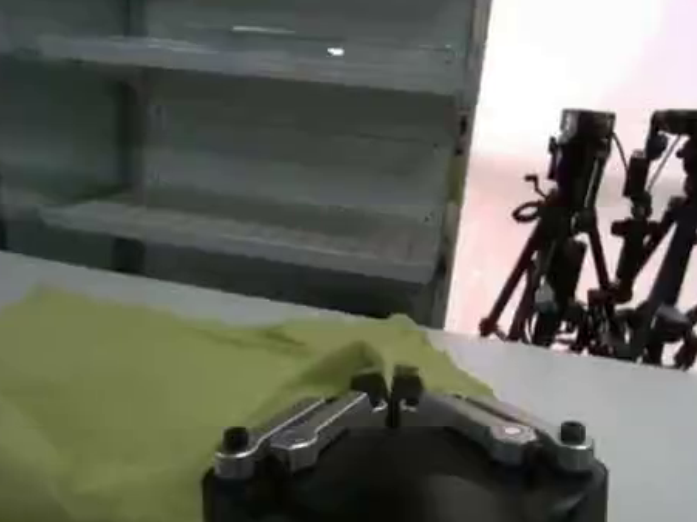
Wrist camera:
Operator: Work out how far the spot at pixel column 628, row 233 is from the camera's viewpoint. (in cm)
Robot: Estimated at 101.0cm.
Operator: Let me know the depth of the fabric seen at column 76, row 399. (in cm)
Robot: I'd estimate 39.9cm.
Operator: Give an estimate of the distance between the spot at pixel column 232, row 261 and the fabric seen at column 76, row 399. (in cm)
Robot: 109.2cm
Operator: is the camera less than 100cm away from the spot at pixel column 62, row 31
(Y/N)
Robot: N
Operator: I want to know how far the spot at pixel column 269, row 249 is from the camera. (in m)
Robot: Approximately 1.097m.
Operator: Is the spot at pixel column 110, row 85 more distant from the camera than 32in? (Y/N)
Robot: Y
